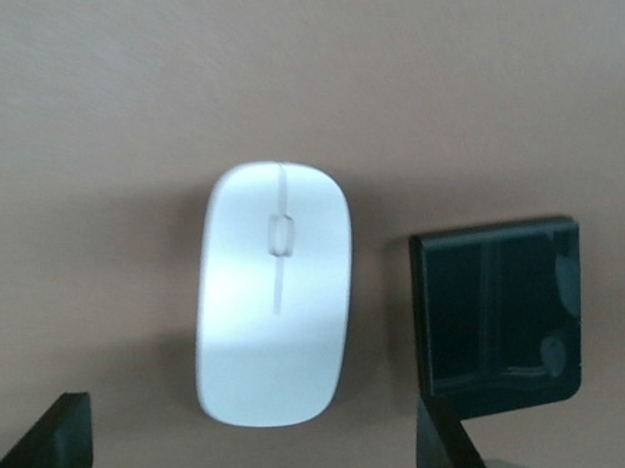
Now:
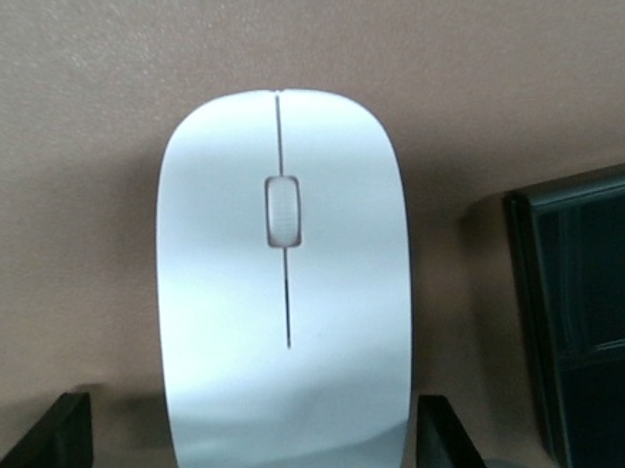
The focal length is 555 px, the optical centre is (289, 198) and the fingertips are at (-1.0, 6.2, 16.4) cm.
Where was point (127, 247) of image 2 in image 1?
[175, 248]
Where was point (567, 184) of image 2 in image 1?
[446, 234]
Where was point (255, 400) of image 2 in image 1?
[255, 344]
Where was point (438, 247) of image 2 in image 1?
[367, 264]
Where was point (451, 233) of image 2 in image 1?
[375, 256]
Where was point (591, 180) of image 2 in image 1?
[460, 232]
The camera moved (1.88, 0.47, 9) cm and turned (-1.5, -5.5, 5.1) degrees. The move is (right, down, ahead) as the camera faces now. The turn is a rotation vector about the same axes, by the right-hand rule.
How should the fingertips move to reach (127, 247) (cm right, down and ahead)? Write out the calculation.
Same point in image 1: (175, 248)
Lens distortion: small
Without the rotation = (175, 248) rotated by (1.5, 5.5, -5.1) degrees = (234, 240)
Disparity in x = 234 − 127 = 107 px
Pixels from centre = 234 − 289 = -55 px
Depth = (focal length × move right − pixels from centre × move ahead) ÷ disparity = (555 × 1.88 − (-55) × 9) ÷ 107 = (1043.4 − (-495)) ÷ 107 = 1538.4 ÷ 107 = 14.4 cm
Right of the camera = (x − centre x) × depth ÷ focal length = (127 − 289) × 14.4 ÷ 555 = -4.2 cm
Down from the camera = (y − centre y) × depth ÷ focal length = (247 − 198) × 14.4 ÷ 555 = 1.3 cm
From the fingertips = (right, down, depth) − fingertips = (-4.2, 1.3, 14.4) − (-1.0, 6.2, 16.4) = (-3.2, -4.9, -2.0) cm
Would the fingertips close on that exact spot? no
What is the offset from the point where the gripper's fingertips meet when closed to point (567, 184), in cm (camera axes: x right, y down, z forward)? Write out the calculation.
Same point in image 1: (446, 234)
Lens distortion: small
Without the rotation = (446, 234) rotated by (1.5, 5.5, -5.1) degrees = (507, 203)
Disparity in x = 507 − 567 = -60 px
Pixels from centre = 507 − 289 = 218 px
Depth = (focal length × move right − pixels from centre × move ahead) ÷ disparity = (555 × 1.88 − 218 × 9) ÷ (-60) = (1043.4 − 1962) ÷ (-60) = -918.6 ÷ (-60) = 15.3 cm
Right of the camera = (x − centre x) × depth ÷ focal length = (567 − 289) × 15.3 ÷ 555 = 7.7 cm
Down from the camera = (y − centre y) × depth ÷ focal length = (184 − 198) × 15.3 ÷ 555 = -0.4 cm
From the fingertips = (right, down, depth) − fingertips = (7.7, -0.4, 15.3) − (-1.0, 6.2, 16.4) = (8.7, -6.6, -1.1) cm
Would the fingertips close on that exact spot? no
